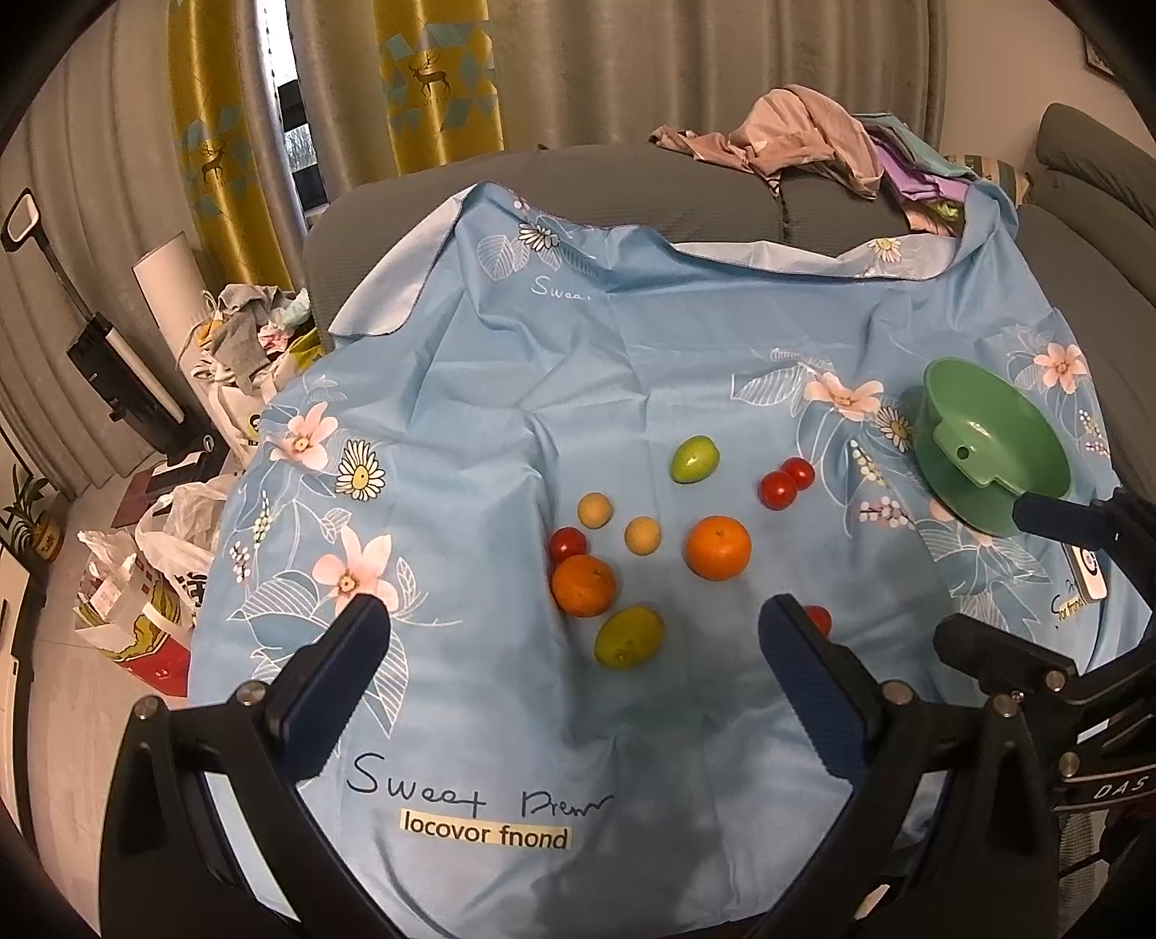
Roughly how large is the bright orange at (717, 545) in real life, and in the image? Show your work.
Physical size ≈ 4.3 cm
Edges: (717, 516), (717, 580)
Size in the image = 580 - 516 = 64 px
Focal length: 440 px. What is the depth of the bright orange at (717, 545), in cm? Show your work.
Distance = focal length * physical size / size in the image = 440 * 4.3 / 64 = 29.6 cm
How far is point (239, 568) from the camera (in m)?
0.311
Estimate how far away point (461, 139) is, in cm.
75.0
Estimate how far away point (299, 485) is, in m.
0.354
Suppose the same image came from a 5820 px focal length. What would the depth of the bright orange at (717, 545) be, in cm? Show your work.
Distance = focal length * physical size / size in the image = 5820 * 4.3 / 64 = 391.0 cm
